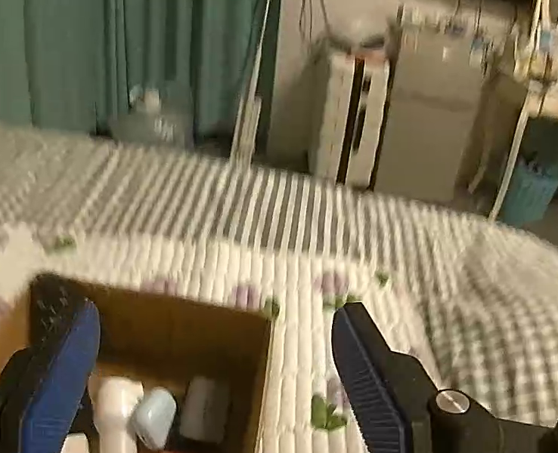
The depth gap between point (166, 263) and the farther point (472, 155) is 1.72 metres.
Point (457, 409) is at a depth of 0.08 metres.
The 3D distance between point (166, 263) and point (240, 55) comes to 2.00 metres.
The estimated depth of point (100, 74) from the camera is 2.31 metres.
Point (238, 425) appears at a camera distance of 0.41 metres.
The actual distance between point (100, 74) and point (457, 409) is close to 2.60 metres.
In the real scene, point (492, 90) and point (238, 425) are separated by 2.21 metres, point to point.
